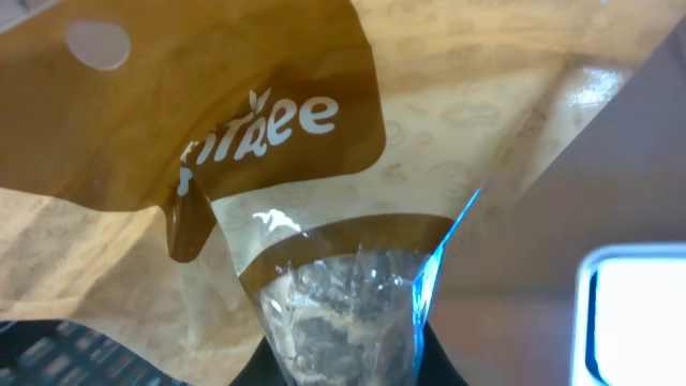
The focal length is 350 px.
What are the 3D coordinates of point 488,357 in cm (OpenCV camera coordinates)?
(12.3, 14.0, 29.6)

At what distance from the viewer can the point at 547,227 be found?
0.30 meters

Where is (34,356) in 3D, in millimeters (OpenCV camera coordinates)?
(-309, 163, 345)

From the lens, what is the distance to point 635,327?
0.20 meters

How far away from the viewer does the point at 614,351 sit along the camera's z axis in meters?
0.20

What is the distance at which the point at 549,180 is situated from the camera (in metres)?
0.29

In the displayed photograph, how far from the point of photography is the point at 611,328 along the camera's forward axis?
212mm

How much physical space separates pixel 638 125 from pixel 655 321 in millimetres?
135

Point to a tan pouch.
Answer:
[268, 139]

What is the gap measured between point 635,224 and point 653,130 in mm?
75

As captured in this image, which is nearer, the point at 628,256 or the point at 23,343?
the point at 628,256

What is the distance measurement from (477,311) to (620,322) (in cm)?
12.0

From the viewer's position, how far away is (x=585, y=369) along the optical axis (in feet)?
0.68

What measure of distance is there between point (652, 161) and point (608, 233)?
0.206ft

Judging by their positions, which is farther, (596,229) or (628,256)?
(596,229)

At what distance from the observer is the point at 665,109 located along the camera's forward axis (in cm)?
23.4

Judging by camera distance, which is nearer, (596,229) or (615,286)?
(615,286)

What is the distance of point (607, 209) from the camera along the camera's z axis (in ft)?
0.91
